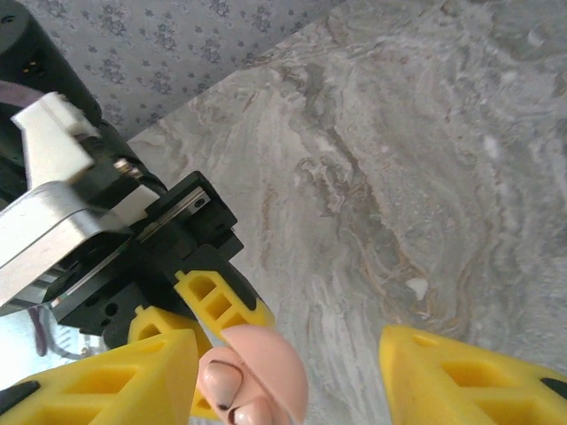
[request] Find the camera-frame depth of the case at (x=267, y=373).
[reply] Maybe 5.0 inches.
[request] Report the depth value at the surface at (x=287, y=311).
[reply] Its depth is about 14.2 inches.
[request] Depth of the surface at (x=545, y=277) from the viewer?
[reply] Roughly 11.4 inches from the viewpoint.
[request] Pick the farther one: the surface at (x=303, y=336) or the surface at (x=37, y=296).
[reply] The surface at (x=303, y=336).
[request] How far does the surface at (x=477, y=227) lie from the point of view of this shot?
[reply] 13.1 inches.
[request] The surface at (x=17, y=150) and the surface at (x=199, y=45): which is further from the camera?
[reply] The surface at (x=199, y=45) is the farther one.
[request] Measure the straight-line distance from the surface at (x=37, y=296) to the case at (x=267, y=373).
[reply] 3.4 inches or so.
